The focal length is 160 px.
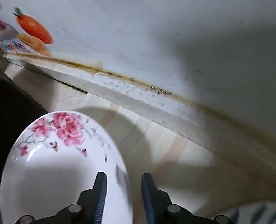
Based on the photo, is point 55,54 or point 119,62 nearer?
point 119,62

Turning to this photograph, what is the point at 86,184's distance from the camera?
151 millimetres

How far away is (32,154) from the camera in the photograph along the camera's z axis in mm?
182

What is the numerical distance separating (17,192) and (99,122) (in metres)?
0.152

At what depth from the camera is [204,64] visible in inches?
2.70

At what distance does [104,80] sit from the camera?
0.484 ft

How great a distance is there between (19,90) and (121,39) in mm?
329

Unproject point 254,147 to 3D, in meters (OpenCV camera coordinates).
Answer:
(0.077, 0.020, 0.087)

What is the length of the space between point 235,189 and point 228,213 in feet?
0.068

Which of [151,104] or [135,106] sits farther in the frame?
[135,106]

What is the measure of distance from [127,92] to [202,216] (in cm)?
12.1

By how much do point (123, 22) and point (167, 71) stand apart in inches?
1.48

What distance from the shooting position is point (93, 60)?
0.139 m

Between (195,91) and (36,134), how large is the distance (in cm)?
18.8

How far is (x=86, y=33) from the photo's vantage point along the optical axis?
100 millimetres

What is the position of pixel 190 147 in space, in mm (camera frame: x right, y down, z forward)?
(47, 30, 137)

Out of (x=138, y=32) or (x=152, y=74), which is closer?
(x=138, y=32)

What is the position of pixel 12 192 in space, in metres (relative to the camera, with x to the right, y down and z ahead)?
(-0.169, 0.104, 0.153)

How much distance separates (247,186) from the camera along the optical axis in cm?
10.6

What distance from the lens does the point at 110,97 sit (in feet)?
0.550

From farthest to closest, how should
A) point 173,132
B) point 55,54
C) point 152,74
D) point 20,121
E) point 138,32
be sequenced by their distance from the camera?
point 20,121 > point 55,54 > point 173,132 > point 152,74 > point 138,32

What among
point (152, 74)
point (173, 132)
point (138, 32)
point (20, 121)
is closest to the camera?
point (138, 32)

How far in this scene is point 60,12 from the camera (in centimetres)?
8.5
